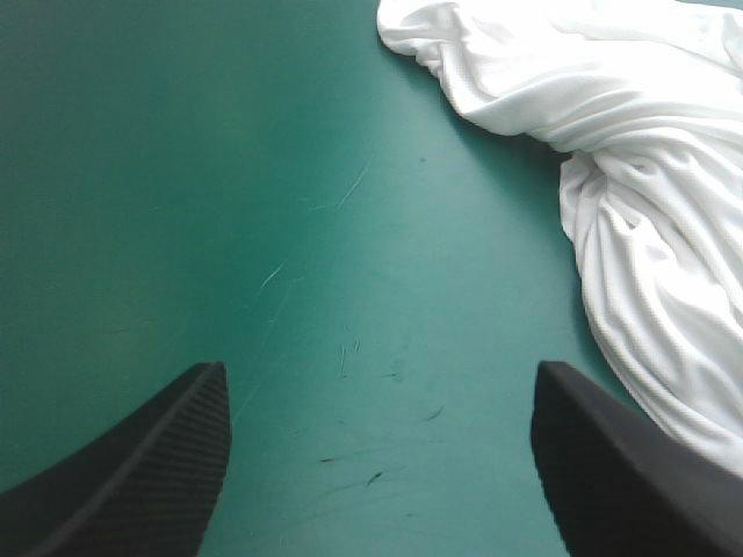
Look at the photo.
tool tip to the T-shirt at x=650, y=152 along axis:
16.1 cm.
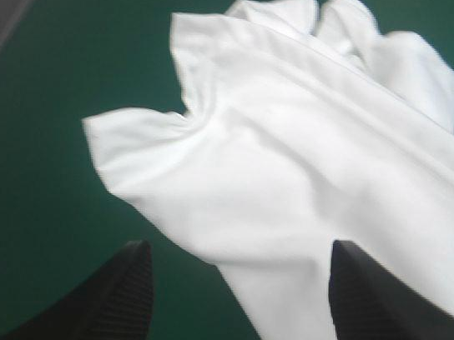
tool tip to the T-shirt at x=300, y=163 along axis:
15.0 cm.
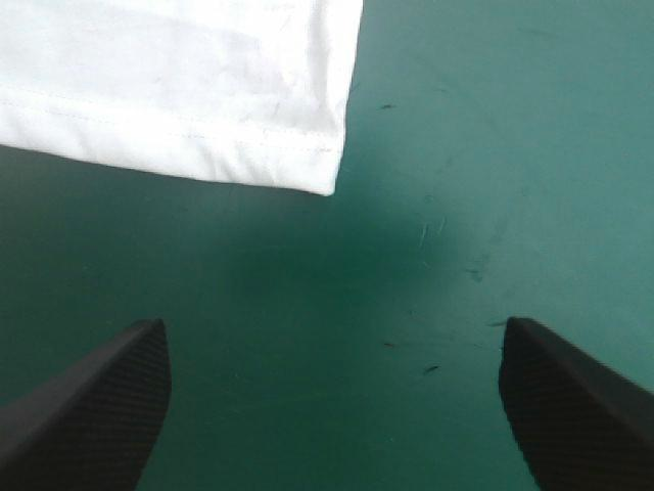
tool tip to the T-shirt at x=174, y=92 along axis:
8.0 cm.
